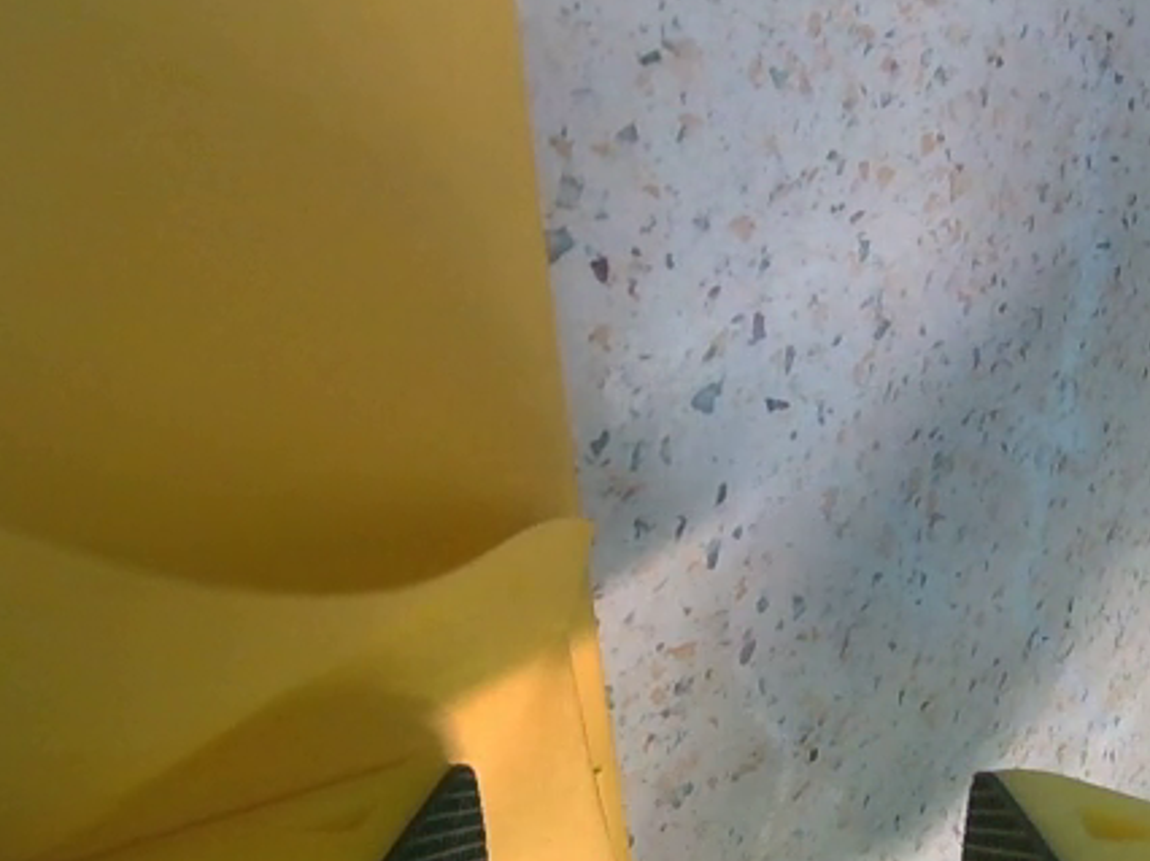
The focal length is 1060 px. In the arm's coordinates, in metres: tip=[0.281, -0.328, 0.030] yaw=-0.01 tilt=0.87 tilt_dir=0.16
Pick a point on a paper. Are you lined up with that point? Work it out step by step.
Paper: at (193, 190)
Going straight down, the gripper lands at: (577, 730)
Gap right in the image ≈ -0.029 m
Gap up in the image ≈ 0.056 m
Image right, in the arm's axes = (cos(yaw), sin(yaw)) = (cos(-0.01), sin(-0.01)) = (1.000, -0.010)
Image up, in the arm's axes = (-sin(yaw), cos(yaw)) = (0.010, 1.000)
Move = gap right × image right + gap up × image up = -0.029 × (1.000, -0.010) + 0.056 × (0.010, 1.000) = (-0.028, 0.056) m
Goal = tip + move = (0.281, -0.328) + (-0.028, 0.056) = (0.253, -0.272) m
Distance to move = √((-0.028)² + 0.056²) = 0.063 m
Lined up (within 0.02 m)? 0.063 ≥ 0.02, so no
